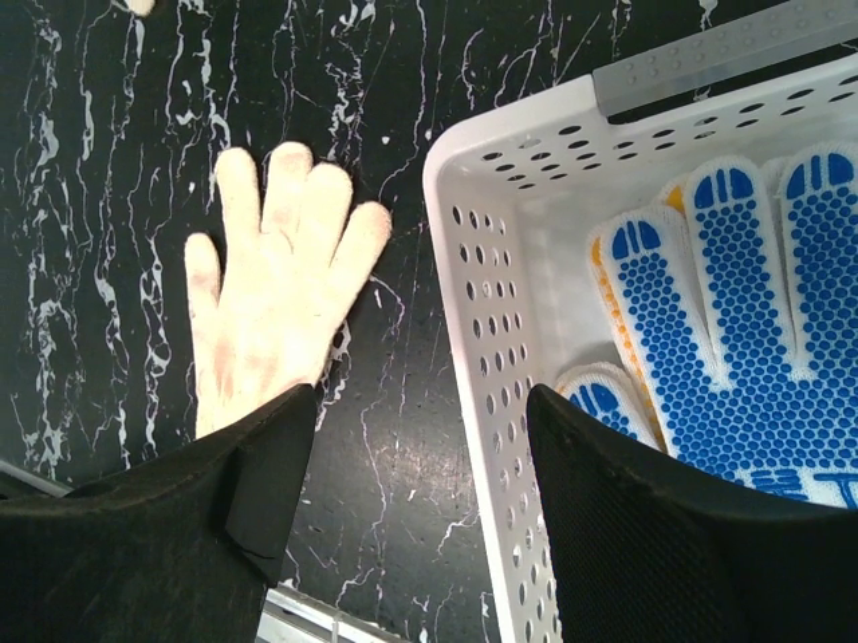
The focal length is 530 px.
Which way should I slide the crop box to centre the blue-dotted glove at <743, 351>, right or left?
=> Right
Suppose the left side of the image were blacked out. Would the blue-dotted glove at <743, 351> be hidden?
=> No
